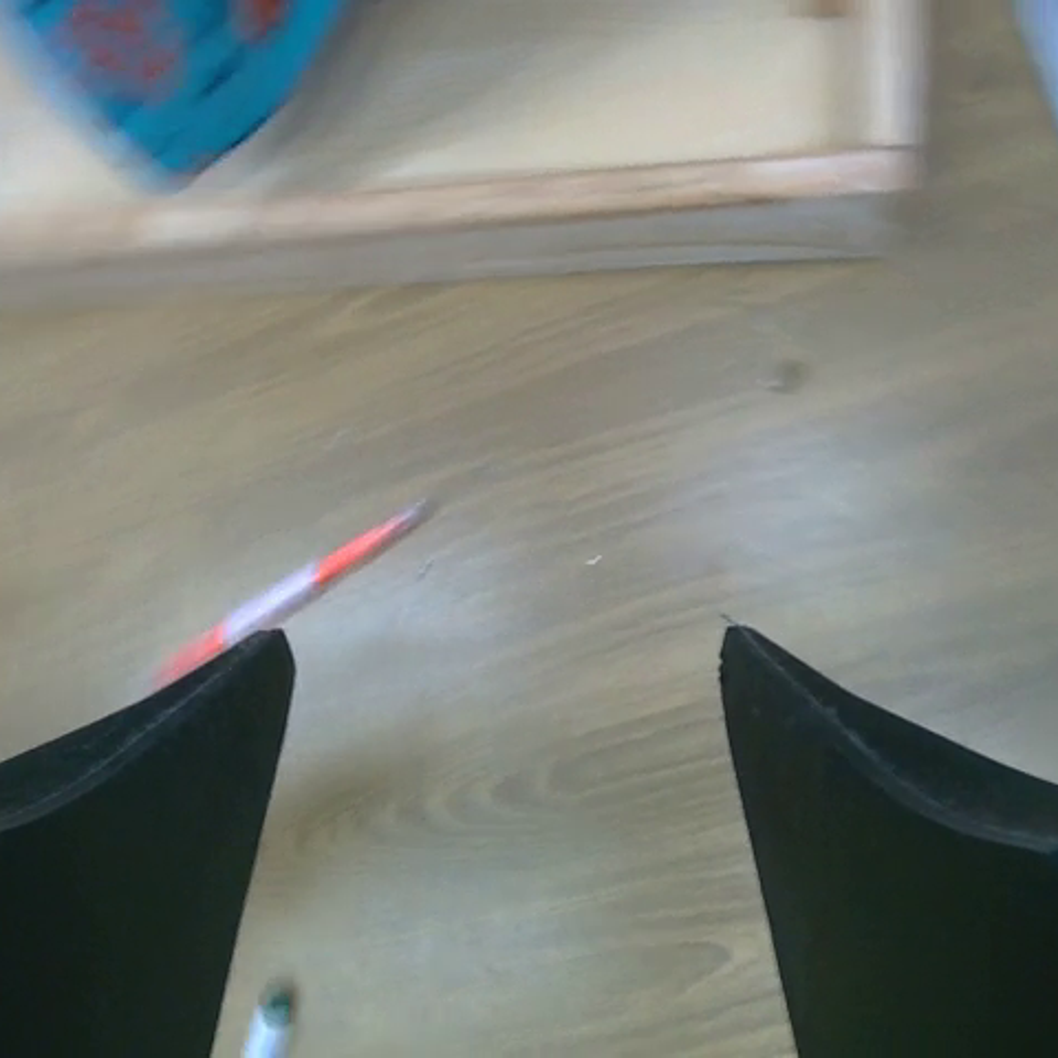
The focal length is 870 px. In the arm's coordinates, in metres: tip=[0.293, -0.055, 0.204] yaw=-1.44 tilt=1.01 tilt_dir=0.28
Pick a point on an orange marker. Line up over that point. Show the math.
Orange marker: at (298, 587)
Going straight down, the gripper lands at: (637, 643)
Offset right in the picture ≈ -0.143 m
Offset up in the picture ≈ 0.026 m
Picture right, in the arm's axes = (cos(yaw), sin(yaw)) = (cos(-1.44), sin(-1.44)) = (0.130, -0.991)
Picture up, in the arm's axes = (-sin(yaw), cos(yaw)) = (0.991, 0.130)
Move = offset right * picture right + offset up * picture up = -0.143 * (0.130, -0.991) + 0.026 * (0.991, 0.130) = (0.007, 0.145) m
Target = tip + move = (0.293, -0.055) + (0.007, 0.145) = (0.300, 0.090) m
Distance to move = sqrt(0.007^2 + 0.145^2) = 0.145 m
Lined up before the move (within 0.02 m)? 0.145 >= 0.02, so no
